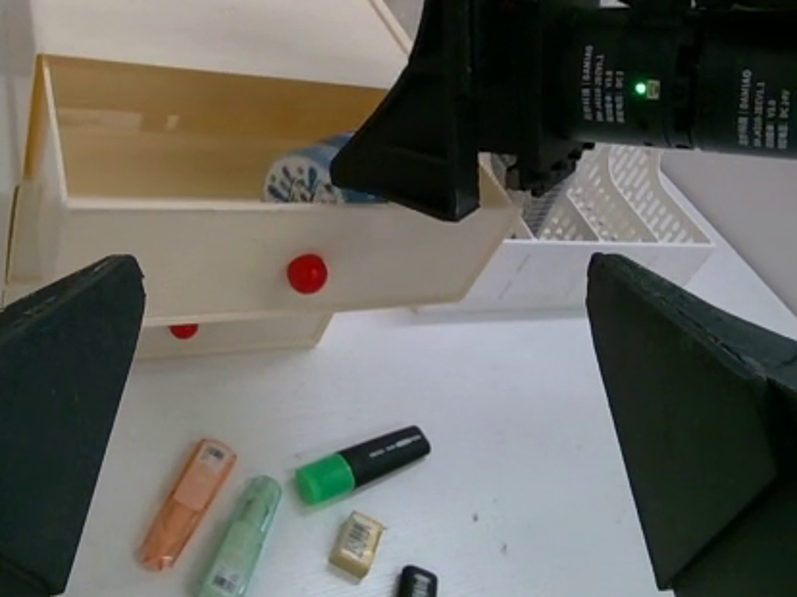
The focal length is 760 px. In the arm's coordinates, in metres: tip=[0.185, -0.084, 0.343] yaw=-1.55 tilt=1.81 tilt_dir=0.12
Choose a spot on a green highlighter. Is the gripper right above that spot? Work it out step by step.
Green highlighter: pixel (226, 580)
Spot straight below the gripper: below the image
Error right in the image ≈ 0.037 m
Error up in the image ≈ 0.096 m
Image right, in the arm's axes = (cos(yaw), sin(yaw)) = (cos(-1.55), sin(-1.55)) = (0.021, -1.000)
Image up, in the arm's axes = (-sin(yaw), cos(yaw)) = (1.000, 0.021)
Move = error right × image right + error up × image up = 0.037 × (0.021, -1.000) + 0.096 × (1.000, 0.021) = (0.097, -0.035) m
Goal = tip + move = (0.185, -0.084) + (0.097, -0.035) = (0.282, -0.119) m
Distance to move = √(0.097² + (-0.035)²) = 0.103 m
Lined up (within 0.02 m)? 0.103 ≥ 0.02, so no
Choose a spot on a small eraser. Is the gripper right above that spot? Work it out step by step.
Small eraser: pixel (359, 538)
Spot straight below the gripper: below the image
Error right in the image ≈ 0.114 m
Error up in the image ≈ 0.138 m
Image right, in the arm's axes = (cos(yaw), sin(yaw)) = (cos(-1.55), sin(-1.55)) = (0.021, -1.000)
Image up, in the arm's axes = (-sin(yaw), cos(yaw)) = (1.000, 0.021)
Move = error right × image right + error up × image up = 0.114 × (0.021, -1.000) + 0.138 × (1.000, 0.021) = (0.140, -0.111) m
Goal = tip + move = (0.185, -0.084) + (0.140, -0.111) = (0.325, -0.195) m
Distance to move = √(0.140² + (-0.111)²) = 0.179 m
Lined up (within 0.02 m)? 0.179 ≥ 0.02, so no
